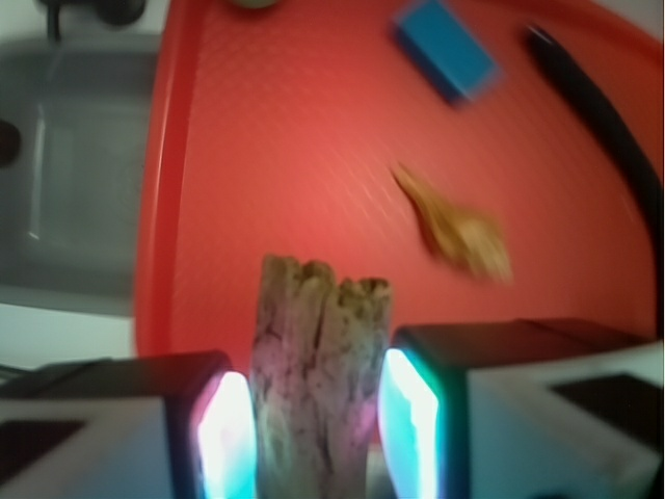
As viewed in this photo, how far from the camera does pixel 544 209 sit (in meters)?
0.200

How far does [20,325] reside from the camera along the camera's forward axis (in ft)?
0.694

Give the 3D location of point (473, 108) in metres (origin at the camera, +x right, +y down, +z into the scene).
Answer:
(0.092, -0.085, 0.195)

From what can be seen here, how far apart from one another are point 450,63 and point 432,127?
34 millimetres

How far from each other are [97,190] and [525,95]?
11.15 inches

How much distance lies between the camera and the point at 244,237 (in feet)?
0.660

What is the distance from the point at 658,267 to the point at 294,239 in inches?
9.48

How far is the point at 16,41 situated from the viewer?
19.4cm

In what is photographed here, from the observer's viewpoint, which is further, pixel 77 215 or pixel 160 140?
pixel 77 215

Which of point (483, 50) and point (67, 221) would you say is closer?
point (483, 50)

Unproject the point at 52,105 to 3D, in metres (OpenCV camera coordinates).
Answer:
(-0.172, -0.097, 0.208)

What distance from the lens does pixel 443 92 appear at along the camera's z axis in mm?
189

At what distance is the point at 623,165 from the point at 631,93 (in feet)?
0.159

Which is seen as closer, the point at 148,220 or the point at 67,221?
the point at 148,220

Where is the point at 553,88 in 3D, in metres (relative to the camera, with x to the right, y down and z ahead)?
(0.143, -0.100, 0.194)

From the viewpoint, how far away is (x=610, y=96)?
19.4cm

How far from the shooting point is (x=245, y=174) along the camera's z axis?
0.651ft

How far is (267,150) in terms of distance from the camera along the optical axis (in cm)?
19.7

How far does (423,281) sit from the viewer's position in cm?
20.4

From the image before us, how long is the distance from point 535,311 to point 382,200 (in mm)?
118

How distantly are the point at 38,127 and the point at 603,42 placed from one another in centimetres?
37.3
